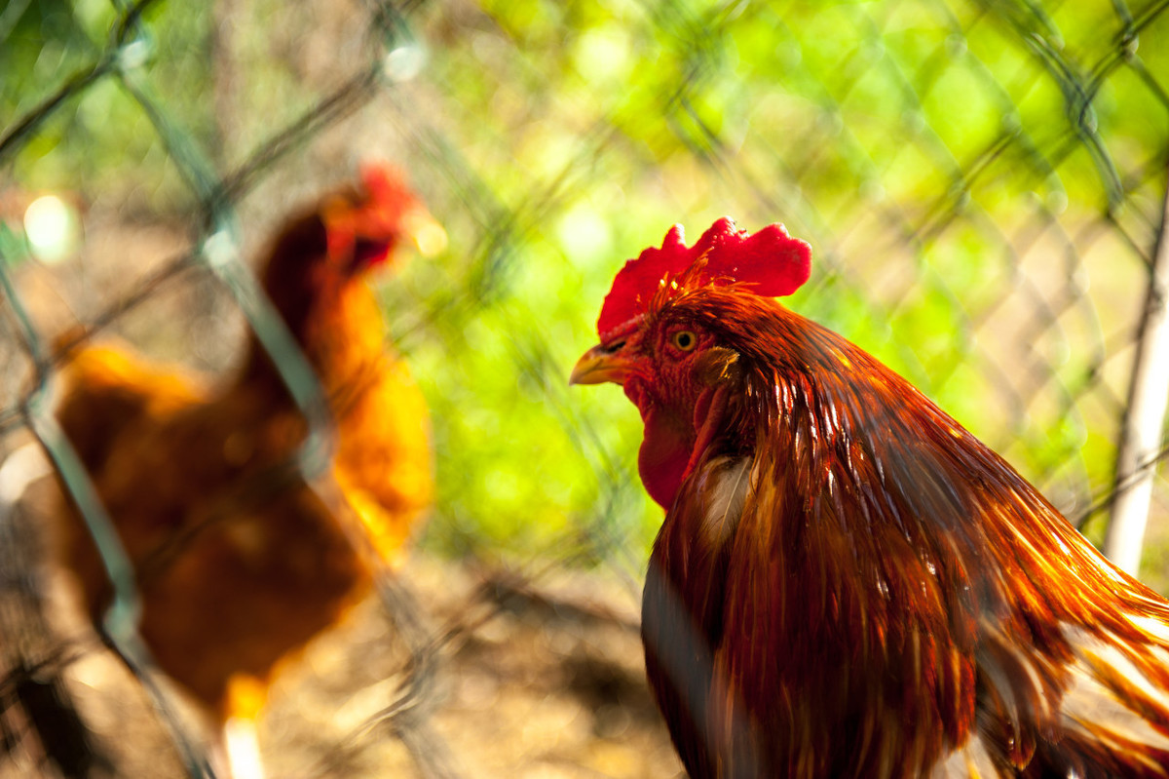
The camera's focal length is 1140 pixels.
The range from the camera to the rooster near (244, 469) is 61.6 cm.
The rooster near (244, 469) measures 21.4 cm across.
